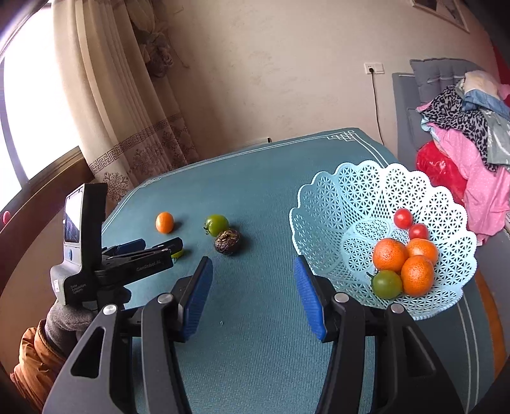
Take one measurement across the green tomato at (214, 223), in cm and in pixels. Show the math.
True size ~ 3.6 cm
Opposite edges: (205, 230), (225, 217)
Apparent size = sqrt((225 - 205)**2 + (230 - 217)**2) = 24 px
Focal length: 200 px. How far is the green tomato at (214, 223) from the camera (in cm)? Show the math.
Depth = focal length * true size / apparent size = 200 * 3.6 / 24 = 30.0 cm
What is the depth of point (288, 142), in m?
0.532
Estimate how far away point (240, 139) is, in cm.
146.5
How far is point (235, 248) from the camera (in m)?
0.258
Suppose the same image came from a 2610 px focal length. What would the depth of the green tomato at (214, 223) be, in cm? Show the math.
Depth = focal length * true size / apparent size = 2610 * 3.6 / 24 = 391.5 cm
